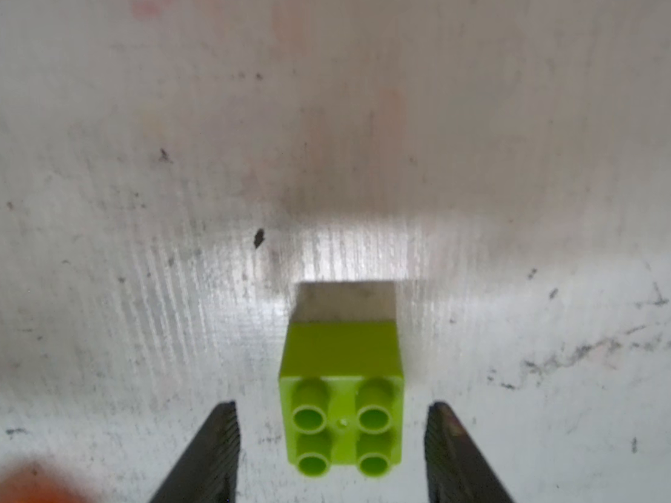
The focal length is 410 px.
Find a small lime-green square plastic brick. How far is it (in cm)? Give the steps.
Pixel: (343, 382)
Edges: (281, 399), (403, 399)
Size in the image = 403 - 281 = 122 px
Physical size ≈ 3.1 cm
Distance from the camera = focal length · physical size / size in the image = 410 · 3.1 / 122 = 10.4 cm
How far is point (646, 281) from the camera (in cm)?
11.9
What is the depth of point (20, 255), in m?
0.115
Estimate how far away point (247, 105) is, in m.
0.100
